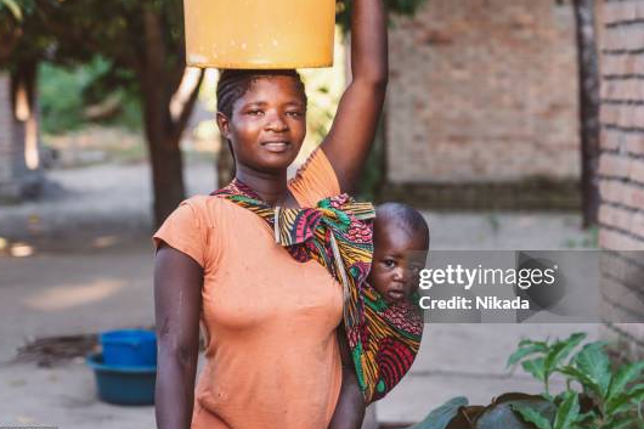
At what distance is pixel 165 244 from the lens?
7.20 feet

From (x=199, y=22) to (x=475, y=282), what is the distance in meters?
1.15

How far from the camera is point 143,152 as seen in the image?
2424 centimetres

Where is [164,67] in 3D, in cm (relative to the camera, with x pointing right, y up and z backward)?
(-146, 137, -1096)

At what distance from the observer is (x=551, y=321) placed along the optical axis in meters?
3.71

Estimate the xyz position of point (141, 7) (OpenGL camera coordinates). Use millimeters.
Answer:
(-1517, 1736, -9920)

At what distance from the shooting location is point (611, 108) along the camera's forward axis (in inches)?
215

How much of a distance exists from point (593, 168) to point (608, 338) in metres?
6.53

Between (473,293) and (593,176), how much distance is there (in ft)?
29.7

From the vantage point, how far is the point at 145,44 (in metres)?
11.2

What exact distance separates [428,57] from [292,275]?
39.3 ft

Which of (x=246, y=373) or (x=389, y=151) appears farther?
(x=389, y=151)

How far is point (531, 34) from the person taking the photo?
14.0 m

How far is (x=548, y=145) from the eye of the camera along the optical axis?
14.2 metres

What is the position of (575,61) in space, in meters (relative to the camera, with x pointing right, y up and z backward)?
(3.02, 1.82, -13.99)

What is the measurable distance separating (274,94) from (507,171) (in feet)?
39.8

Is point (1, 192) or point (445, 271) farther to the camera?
point (1, 192)

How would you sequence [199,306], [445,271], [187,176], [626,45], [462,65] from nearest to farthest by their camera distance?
[199,306] → [445,271] → [626,45] → [462,65] → [187,176]

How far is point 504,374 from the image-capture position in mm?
6355

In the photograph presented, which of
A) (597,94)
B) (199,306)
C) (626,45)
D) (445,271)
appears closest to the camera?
(199,306)

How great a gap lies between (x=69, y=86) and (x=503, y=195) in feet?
44.8

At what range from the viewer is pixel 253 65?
233cm

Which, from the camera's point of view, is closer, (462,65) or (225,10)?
(225,10)
